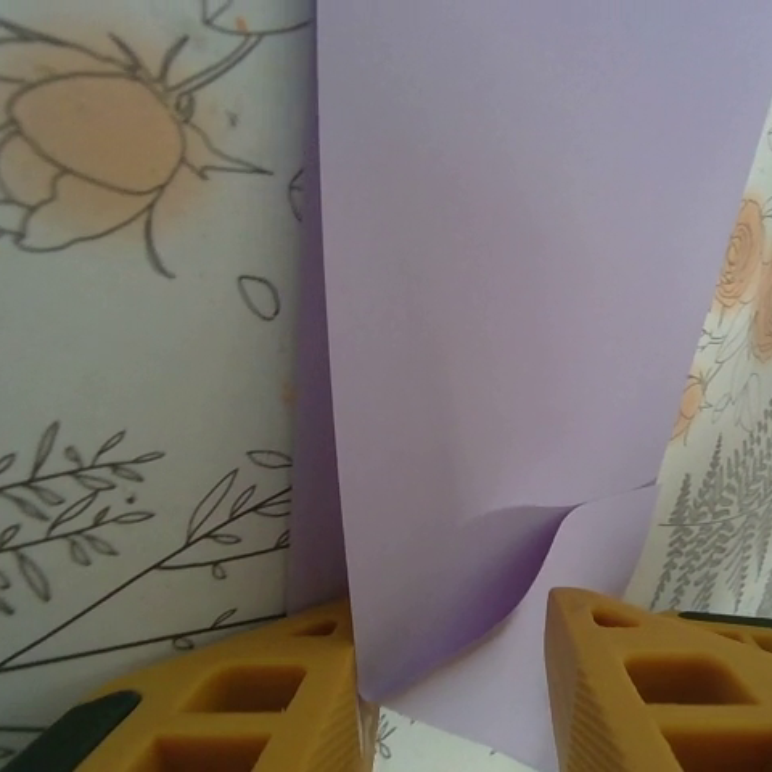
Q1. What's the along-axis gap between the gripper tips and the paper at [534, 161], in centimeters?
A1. The forward offset of the paper at [534, 161] from the gripper's fingertips along the gripper's axis is 3 centimeters.

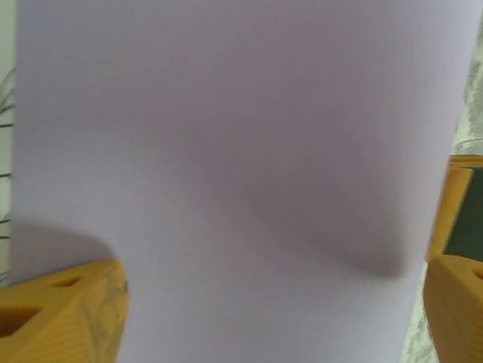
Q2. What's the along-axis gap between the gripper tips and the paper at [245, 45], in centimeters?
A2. The forward offset of the paper at [245, 45] from the gripper's fingertips along the gripper's axis is 2 centimeters.

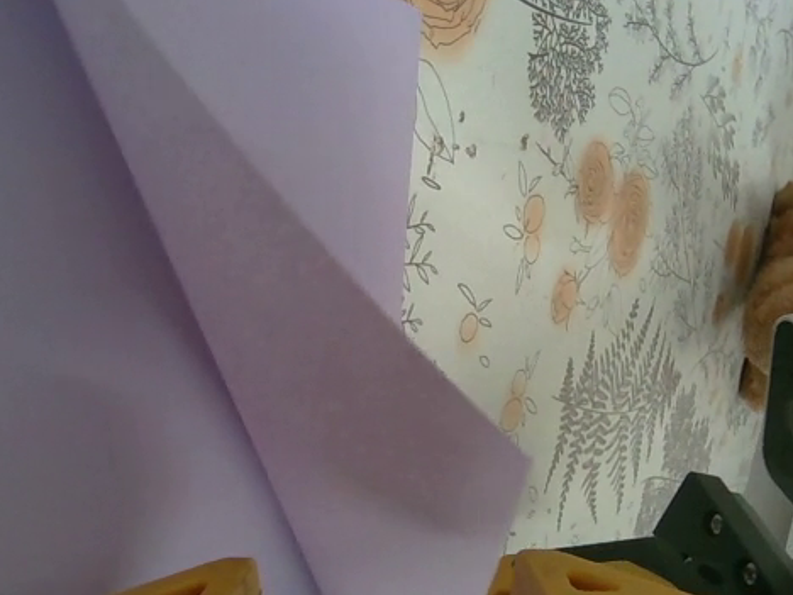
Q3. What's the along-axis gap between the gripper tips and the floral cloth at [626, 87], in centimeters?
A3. The forward offset of the floral cloth at [626, 87] from the gripper's fingertips along the gripper's axis is 17 centimeters.

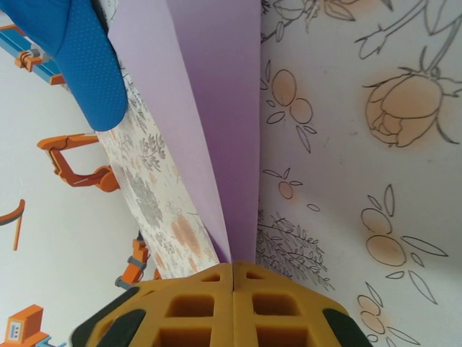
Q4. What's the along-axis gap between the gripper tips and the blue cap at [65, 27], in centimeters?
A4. The forward offset of the blue cap at [65, 27] from the gripper's fingertips along the gripper's axis is 19 centimeters.

